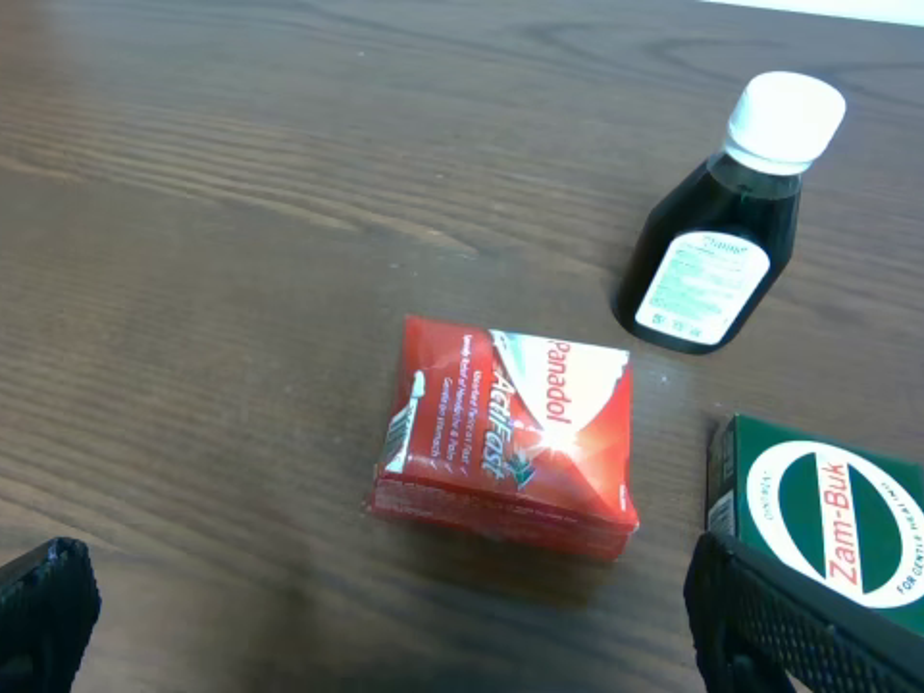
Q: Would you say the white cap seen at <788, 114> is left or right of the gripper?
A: right
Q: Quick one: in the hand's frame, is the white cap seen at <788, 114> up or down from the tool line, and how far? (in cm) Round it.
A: up: 5
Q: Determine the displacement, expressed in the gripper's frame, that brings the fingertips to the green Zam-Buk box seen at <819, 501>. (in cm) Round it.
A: right: 14, then down: 6, then forward: 9
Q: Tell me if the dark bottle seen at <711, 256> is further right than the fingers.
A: Yes.
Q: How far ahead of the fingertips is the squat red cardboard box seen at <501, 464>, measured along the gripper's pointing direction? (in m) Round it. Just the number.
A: 0.09
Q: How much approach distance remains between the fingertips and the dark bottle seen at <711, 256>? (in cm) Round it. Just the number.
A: 15
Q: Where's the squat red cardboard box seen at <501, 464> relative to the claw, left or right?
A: right
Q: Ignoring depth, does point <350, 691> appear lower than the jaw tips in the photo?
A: Yes.
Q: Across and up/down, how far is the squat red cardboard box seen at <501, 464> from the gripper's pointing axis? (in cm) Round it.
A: right: 4, then down: 5
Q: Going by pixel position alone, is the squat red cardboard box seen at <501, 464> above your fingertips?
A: Yes.
